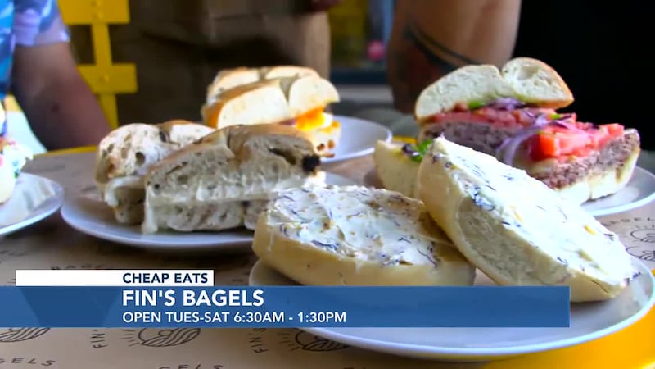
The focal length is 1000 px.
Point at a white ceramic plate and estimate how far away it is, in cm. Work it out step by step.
Position in the image: (125, 234)
Endpoints: (64, 220), (354, 183)
Size in pixels = sqrt((354 - 64)^2 + (220 - 183)^2) = 292 px
Real size: about 18.0 cm
Distance from the camera = focal length * real size / size in pixels = 1000 * 18.0 / 292 = 61.6 cm
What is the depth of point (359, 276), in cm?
50.1
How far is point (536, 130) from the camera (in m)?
0.721
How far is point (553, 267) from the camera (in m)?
0.495
